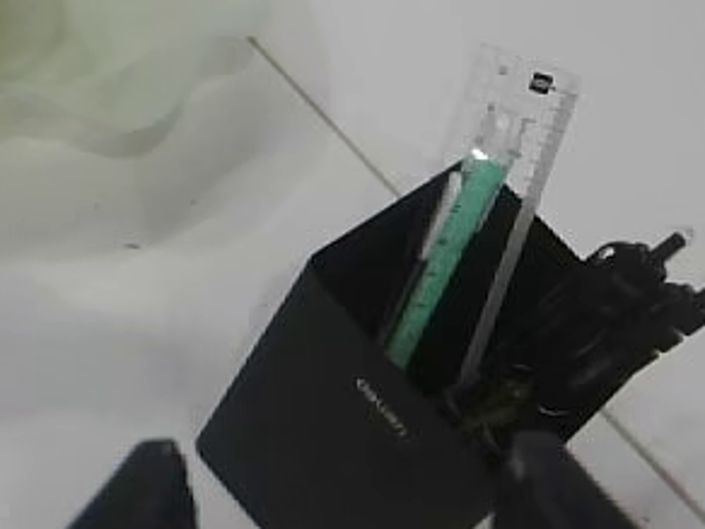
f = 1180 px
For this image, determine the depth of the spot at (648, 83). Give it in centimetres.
57.0 centimetres
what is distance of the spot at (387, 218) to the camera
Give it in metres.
0.317 metres
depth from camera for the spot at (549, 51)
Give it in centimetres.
55.6 centimetres
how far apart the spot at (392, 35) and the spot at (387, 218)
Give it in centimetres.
22.2 centimetres
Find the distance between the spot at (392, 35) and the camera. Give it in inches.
20.5 inches
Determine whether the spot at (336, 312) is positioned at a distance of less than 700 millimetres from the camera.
yep
